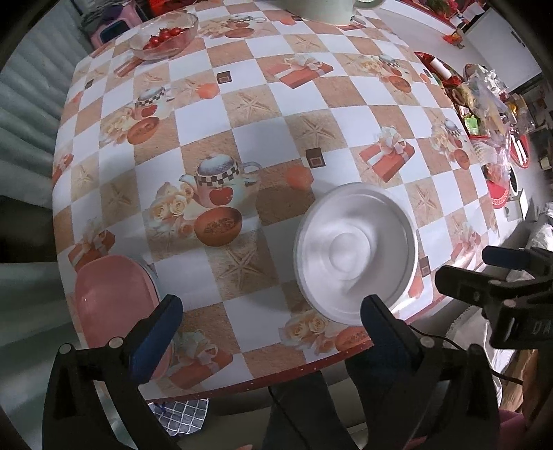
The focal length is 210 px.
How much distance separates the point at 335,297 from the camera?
0.19 m

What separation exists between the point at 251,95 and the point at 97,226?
25.0cm

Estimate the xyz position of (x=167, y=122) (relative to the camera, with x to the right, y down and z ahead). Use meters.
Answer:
(-0.126, -0.138, 0.210)

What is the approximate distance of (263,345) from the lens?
0.676 feet

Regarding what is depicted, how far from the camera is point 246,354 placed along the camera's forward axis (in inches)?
8.03

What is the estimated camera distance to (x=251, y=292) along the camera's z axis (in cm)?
21.1

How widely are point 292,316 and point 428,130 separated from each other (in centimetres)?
33.1

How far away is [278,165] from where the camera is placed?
21.6 centimetres

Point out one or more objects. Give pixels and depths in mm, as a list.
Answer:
- pink plates [110,297]: 179 mm
- table [241,114]: 216 mm
- white bowl [354,252]: 200 mm

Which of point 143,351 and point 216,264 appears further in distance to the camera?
point 216,264

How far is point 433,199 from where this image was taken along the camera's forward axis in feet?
0.73

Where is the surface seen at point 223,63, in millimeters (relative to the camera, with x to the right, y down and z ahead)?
(-67, -240, 220)

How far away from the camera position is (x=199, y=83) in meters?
0.21

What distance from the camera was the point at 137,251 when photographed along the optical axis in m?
0.20

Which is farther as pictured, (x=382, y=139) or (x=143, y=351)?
(x=382, y=139)

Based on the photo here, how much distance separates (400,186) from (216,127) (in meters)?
0.23

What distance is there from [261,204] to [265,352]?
158 millimetres
